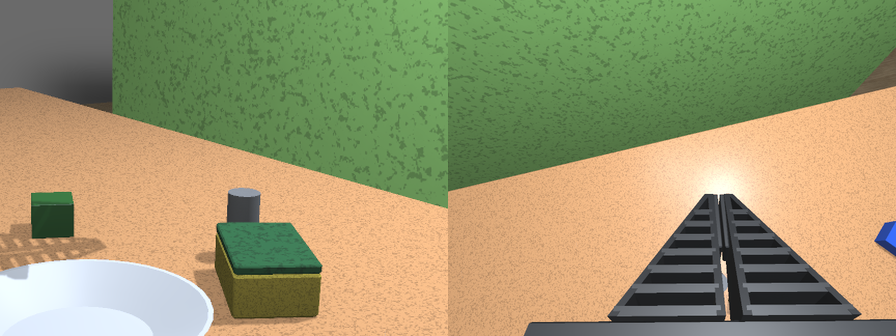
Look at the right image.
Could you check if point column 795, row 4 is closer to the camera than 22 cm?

no

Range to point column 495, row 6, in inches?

16.0 in

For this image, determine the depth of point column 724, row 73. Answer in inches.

25.3 in

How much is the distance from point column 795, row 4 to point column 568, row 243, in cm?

64.6 cm

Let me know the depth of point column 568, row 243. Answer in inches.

16.6 in

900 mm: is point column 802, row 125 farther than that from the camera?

no

